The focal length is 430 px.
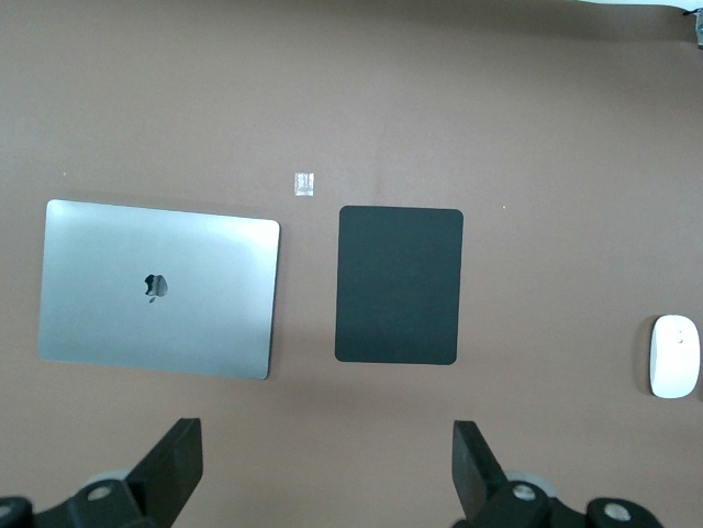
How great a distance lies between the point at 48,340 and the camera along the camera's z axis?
0.56m

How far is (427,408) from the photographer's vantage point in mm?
575

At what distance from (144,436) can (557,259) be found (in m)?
0.60

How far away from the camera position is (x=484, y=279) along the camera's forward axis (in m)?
0.57

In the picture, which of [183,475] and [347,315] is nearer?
[183,475]

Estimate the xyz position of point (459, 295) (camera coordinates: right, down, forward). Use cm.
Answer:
(14.0, 3.5, 56.8)

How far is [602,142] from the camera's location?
560 millimetres

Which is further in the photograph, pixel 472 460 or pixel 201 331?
pixel 201 331

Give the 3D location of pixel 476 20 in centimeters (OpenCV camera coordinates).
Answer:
(15.8, -32.3, 55.0)

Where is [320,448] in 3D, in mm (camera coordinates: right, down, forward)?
(-47, 243, 576)

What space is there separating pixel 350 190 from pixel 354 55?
175mm

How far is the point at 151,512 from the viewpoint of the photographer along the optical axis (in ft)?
0.38

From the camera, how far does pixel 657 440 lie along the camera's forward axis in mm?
581

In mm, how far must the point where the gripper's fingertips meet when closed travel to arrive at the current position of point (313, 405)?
429

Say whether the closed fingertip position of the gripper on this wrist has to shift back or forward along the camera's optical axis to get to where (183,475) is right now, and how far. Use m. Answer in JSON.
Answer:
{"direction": "back", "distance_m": 0.028}

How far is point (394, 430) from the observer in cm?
57.6

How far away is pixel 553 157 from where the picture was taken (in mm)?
560

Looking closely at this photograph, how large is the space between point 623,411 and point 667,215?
0.896ft

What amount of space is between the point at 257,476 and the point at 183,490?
0.49m

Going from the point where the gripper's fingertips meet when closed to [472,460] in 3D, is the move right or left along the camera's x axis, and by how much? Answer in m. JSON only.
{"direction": "right", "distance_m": 0.044}

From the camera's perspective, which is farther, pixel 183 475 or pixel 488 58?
pixel 488 58

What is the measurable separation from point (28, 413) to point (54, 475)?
0.09 metres

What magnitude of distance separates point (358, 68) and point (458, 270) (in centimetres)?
29.4

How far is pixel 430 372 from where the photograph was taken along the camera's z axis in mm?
572

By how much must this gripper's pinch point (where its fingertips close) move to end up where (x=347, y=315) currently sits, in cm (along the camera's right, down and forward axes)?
(0.1, -0.1, 40.3)
